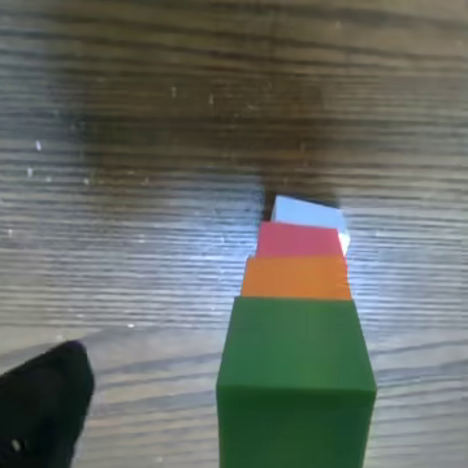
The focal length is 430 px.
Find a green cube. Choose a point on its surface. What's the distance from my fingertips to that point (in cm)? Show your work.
Where the fingertips would meet: pixel (294, 369), depth ≈ 9.9 cm
Green cube: pixel (297, 382), depth ≈ 7.0 cm
Ahead = object depth - fingertip depth = 7.0 - 9.9 = -2.9 cm
Right of the fingertips ≈ 0.0 cm
Down from the fingertips ≈ -0.7 cm
Distance = √(ahead² + right² + down²) = √((-2.9)² + 0.0² + (-0.7)²) = 3.0 cm
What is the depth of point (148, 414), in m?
0.205
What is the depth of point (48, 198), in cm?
16.2
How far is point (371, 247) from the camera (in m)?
0.173
